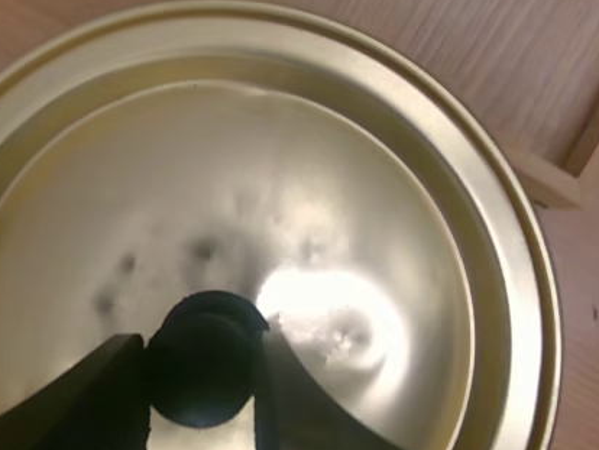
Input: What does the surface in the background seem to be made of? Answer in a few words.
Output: Wood, with a visible grain.
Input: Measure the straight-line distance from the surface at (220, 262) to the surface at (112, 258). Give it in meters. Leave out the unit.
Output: 0.03
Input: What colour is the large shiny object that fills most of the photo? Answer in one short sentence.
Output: It is gold.
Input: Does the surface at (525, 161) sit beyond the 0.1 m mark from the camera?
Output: yes
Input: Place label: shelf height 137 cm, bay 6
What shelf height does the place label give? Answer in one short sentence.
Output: The shelf height is 137 cm.
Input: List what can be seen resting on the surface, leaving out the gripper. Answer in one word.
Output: Disc
